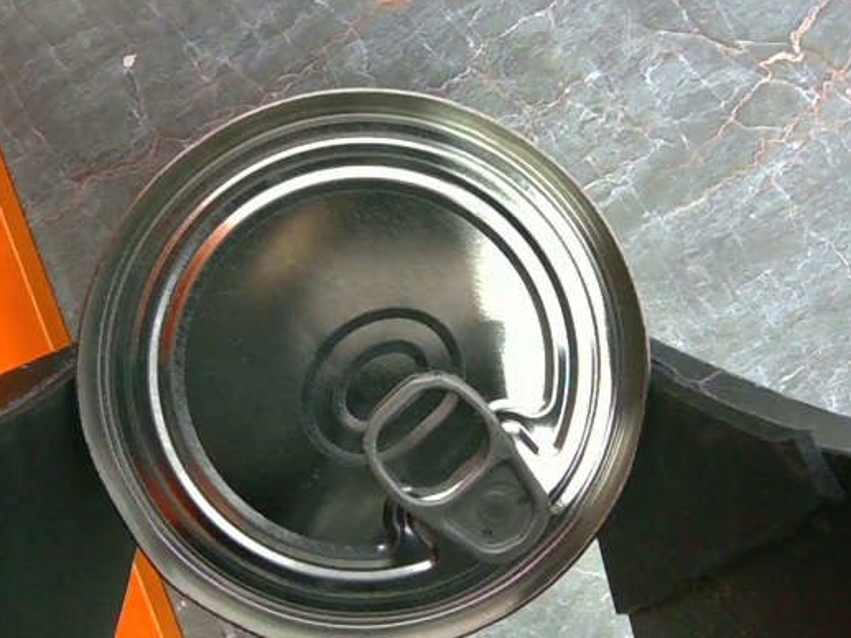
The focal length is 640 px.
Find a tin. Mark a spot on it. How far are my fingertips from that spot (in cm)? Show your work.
Where the fingertips would meet: pixel (365, 318), depth ~ 14.9 cm
Tin: pixel (364, 341), depth ~ 9.9 cm
Forward = object depth - fingertip depth = 9.9 - 14.9 = -5.0 cm
Right of the fingertips ~ 0.0 cm
Down from the fingertips ~ -0.2 cm
Distance = sqrt(forward**2 + right**2 + down**2) = sqrt((-5.0)**2 + 0.0**2 + (-0.2)**2) = 5.0 cm
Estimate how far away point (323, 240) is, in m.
0.099
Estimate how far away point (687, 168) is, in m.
0.206
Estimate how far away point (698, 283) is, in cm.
20.8
